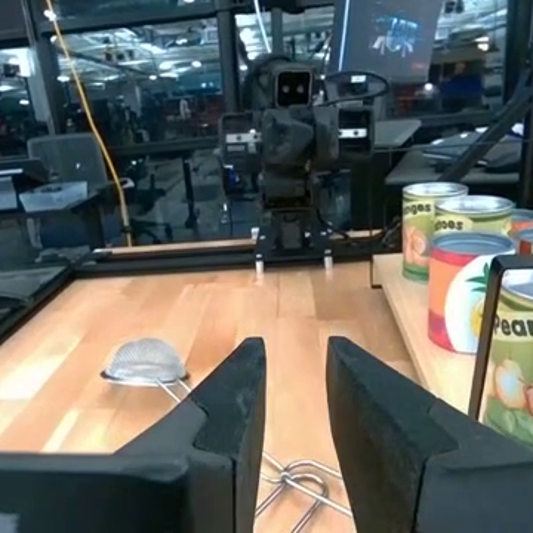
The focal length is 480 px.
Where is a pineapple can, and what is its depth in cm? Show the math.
Position in the image: (467, 250)
Edge pixels: (457, 352), (475, 233)
Size in the image = sqrt((475 - 457)^2 + (352 - 233)^2) = 120 px
Actual size ≈ 10.2 cm
Depth = focal length * actual size / size in the image = 480 * 10.2 / 120 = 40.8 cm
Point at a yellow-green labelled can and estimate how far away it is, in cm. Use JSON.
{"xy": [424, 194], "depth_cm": 50.8}
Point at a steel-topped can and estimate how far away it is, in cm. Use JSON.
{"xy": [470, 213], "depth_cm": 42.2}
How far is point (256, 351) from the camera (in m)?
0.097
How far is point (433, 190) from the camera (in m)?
0.519
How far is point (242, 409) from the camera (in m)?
0.070
